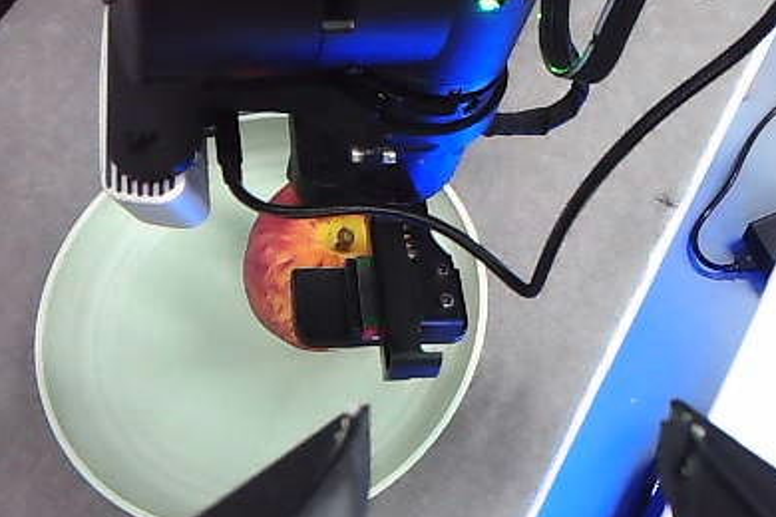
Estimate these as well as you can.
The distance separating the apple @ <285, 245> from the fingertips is 24.4cm.
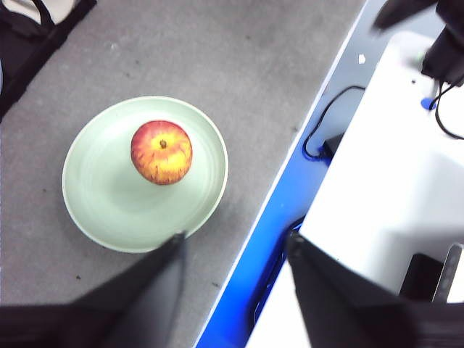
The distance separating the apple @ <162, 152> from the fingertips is 24.5cm.
